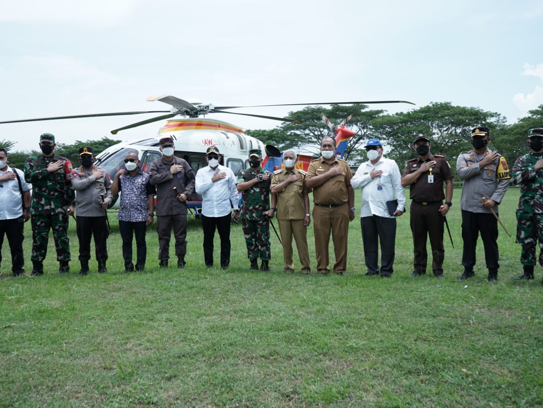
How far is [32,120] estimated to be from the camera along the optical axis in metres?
9.35

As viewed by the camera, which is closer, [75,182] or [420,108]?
[75,182]

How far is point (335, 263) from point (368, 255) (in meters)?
0.50

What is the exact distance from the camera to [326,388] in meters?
2.85

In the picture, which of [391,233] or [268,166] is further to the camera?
[268,166]

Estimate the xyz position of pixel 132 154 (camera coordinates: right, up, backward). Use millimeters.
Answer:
(-1955, 691, -6343)

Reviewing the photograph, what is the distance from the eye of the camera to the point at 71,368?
318cm

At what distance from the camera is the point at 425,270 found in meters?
6.06

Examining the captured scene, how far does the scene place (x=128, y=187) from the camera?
643 cm

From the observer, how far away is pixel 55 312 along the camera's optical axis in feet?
14.5

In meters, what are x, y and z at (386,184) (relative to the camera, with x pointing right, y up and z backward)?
(1.54, 0.27, -6.07)

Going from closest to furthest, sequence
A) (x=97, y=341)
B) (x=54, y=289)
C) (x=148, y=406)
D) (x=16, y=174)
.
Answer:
1. (x=148, y=406)
2. (x=97, y=341)
3. (x=54, y=289)
4. (x=16, y=174)

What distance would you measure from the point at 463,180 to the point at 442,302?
1.91 meters

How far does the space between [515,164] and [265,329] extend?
3.90 metres

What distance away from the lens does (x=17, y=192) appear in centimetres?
629

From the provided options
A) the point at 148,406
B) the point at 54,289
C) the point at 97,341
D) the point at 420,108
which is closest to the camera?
the point at 148,406

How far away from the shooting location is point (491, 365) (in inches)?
123

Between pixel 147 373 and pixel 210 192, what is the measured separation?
3777 millimetres

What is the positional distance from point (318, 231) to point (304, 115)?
1720 inches

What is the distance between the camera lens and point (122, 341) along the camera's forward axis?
369 centimetres

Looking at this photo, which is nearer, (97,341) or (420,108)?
(97,341)

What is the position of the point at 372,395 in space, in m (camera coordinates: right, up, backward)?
(0.62, -1.17, -2.77)

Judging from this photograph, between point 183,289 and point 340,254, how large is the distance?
2254 millimetres
